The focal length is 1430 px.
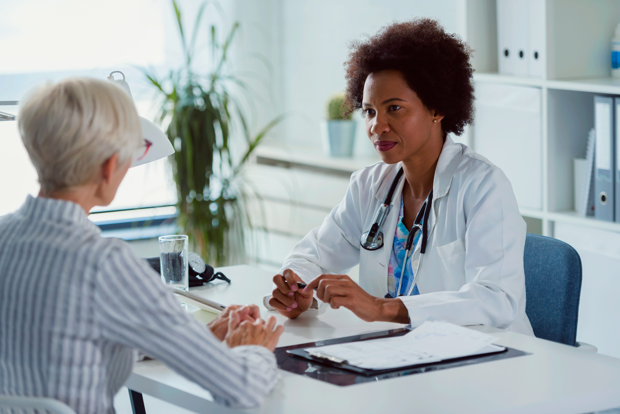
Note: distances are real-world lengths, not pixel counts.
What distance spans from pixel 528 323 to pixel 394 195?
679 mm

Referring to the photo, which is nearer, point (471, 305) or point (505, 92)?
point (471, 305)

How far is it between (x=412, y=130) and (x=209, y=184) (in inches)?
145

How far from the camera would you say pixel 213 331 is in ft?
9.57

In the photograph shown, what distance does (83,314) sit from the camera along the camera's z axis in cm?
215

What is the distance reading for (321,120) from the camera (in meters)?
8.15

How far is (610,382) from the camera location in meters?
2.63

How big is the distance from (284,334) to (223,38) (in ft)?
18.8

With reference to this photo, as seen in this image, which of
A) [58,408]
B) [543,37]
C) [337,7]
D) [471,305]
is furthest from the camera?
[337,7]

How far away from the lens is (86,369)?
7.26 ft

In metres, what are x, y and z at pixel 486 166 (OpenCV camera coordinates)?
(0.48, -0.11, 3.88)

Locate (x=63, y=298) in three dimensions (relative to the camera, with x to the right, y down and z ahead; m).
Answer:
(-0.37, 0.14, 2.15)

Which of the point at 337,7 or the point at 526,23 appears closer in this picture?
the point at 526,23

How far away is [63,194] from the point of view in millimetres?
2319

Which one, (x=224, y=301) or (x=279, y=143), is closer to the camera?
(x=224, y=301)

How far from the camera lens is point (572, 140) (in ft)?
18.1

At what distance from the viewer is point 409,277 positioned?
4.03 m

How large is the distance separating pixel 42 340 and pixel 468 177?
1886 millimetres

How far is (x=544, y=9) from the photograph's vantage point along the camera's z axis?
5.27m

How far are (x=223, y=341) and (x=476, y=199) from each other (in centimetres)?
109

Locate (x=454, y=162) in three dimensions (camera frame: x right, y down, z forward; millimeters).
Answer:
(409, -125, 4057)

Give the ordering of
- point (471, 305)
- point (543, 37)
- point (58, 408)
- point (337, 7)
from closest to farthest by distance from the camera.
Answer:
point (58, 408) → point (471, 305) → point (543, 37) → point (337, 7)

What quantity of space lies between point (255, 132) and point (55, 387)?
6965mm
